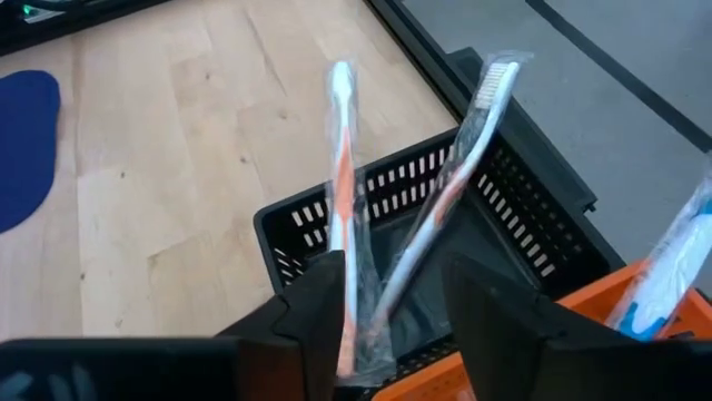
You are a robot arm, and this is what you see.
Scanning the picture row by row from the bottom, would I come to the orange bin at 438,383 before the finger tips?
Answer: Yes.
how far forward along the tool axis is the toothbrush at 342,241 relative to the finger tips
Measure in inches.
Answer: That'd be 3.1 in.
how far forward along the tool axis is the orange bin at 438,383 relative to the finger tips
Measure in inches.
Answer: That'd be 1.0 in.
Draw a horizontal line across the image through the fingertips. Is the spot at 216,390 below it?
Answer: Yes.
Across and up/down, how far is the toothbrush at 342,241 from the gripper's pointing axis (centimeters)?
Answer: You'd move 1.9 cm to the left and 3.2 cm down.
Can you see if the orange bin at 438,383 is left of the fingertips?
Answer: no
